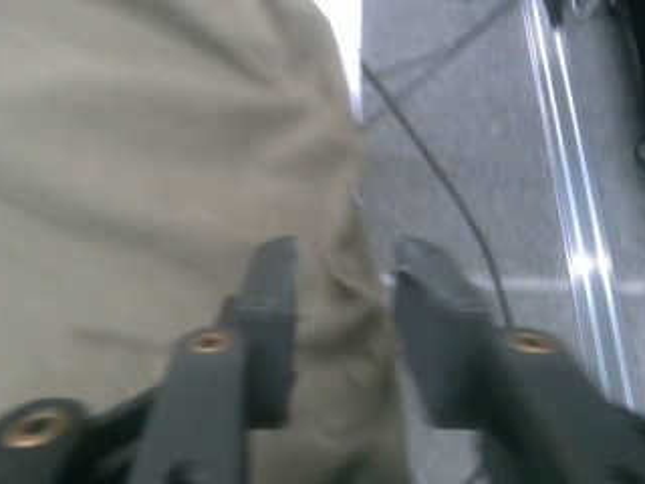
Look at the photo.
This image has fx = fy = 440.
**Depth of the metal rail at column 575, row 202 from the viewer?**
95.5cm

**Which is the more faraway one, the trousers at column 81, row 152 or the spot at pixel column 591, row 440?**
the trousers at column 81, row 152

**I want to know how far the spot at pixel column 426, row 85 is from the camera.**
99.0cm

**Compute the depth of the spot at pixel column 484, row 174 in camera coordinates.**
95.1cm

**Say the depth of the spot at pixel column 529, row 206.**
94.4cm

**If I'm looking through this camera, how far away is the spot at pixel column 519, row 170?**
96.2cm

